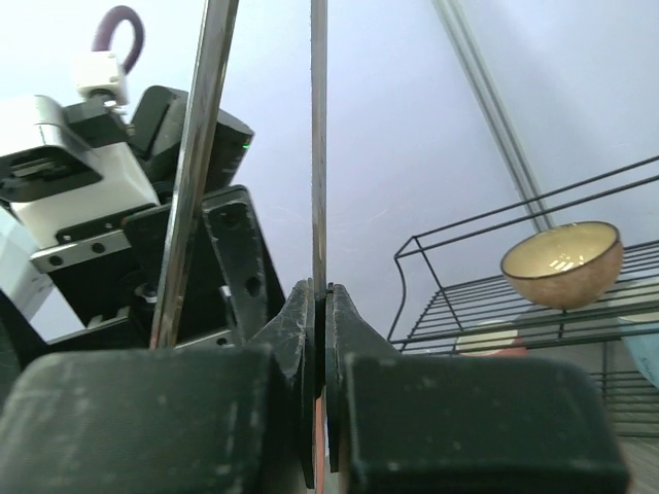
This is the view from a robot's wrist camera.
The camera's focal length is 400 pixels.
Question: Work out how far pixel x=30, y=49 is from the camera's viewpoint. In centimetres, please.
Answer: about 66.2cm

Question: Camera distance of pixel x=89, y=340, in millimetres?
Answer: about 209mm

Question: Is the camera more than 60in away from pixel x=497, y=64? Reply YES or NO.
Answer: NO

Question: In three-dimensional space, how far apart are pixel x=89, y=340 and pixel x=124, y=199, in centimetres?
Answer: about 7.7cm

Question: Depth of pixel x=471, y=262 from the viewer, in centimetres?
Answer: about 80.7cm

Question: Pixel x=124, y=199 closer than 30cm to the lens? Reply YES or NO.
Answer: YES

